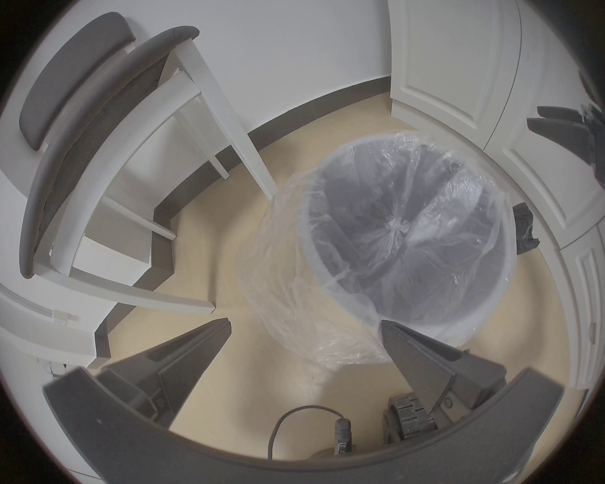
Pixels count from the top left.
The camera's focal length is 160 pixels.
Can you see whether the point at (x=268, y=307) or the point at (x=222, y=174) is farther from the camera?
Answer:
the point at (x=222, y=174)
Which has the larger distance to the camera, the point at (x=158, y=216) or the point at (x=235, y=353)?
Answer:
the point at (x=158, y=216)
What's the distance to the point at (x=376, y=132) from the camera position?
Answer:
512 millimeters
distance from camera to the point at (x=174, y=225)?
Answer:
588 millimeters
